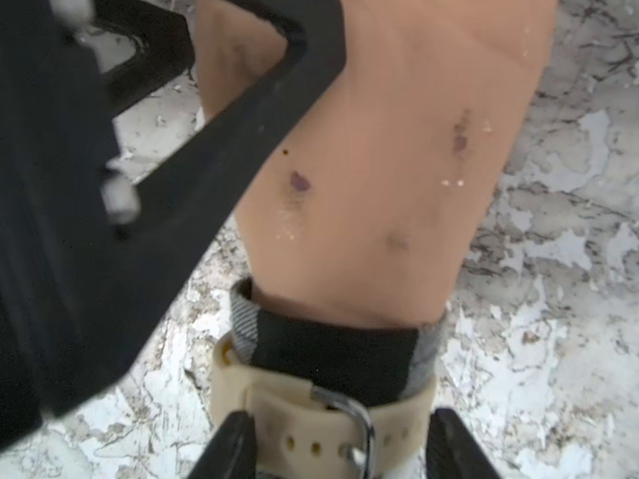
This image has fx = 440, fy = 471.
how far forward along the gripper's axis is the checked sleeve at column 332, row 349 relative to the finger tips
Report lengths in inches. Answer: 0.5
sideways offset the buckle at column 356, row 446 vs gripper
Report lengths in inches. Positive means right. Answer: 0.2
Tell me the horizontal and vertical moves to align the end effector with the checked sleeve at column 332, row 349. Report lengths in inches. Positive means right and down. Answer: [0.0, -0.5]
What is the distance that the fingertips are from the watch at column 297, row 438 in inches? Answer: 0.3
